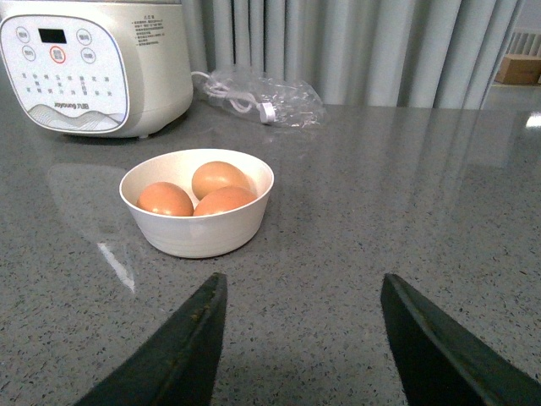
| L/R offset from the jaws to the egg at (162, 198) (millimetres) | 89 to the left |
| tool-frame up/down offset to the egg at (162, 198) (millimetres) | 49 down |
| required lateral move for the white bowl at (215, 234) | left |
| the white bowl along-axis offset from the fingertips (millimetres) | 116 |
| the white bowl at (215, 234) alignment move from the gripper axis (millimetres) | 47 to the left, 64 down |
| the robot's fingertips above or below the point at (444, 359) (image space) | above |
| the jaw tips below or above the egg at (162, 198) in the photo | below |
